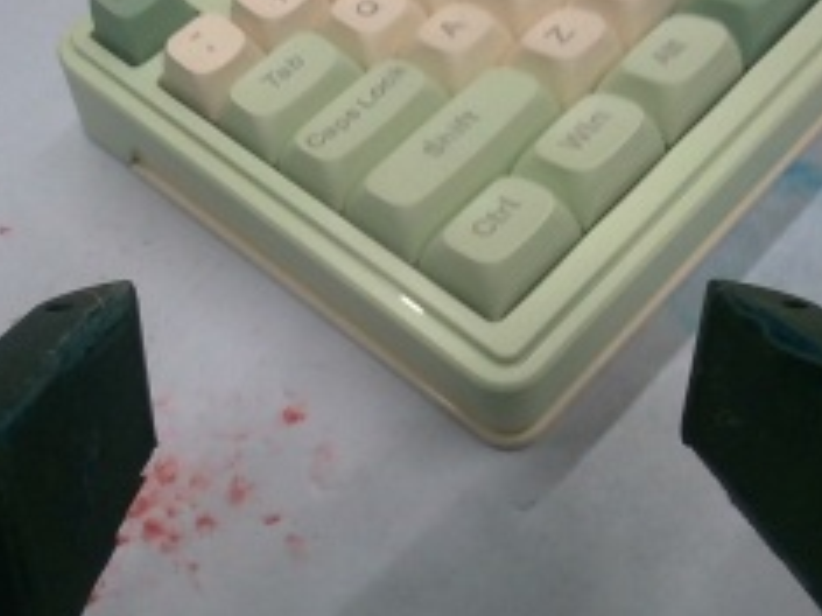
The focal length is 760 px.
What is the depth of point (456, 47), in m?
0.144
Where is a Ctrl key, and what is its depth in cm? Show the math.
Pixel: (512, 232)
Opposite edges: (451, 293), (550, 194)
Size in the image = √((550 − 451)² + (293 − 194)²) = 140 px
True size ≈ 2.3 cm
Depth = focal length × true size ÷ size in the image = 760 × 2.3 ÷ 140 = 12.5 cm
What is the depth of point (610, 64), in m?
0.142
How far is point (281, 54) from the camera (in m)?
0.151
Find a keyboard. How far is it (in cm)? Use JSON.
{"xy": [477, 138], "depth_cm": 13.3}
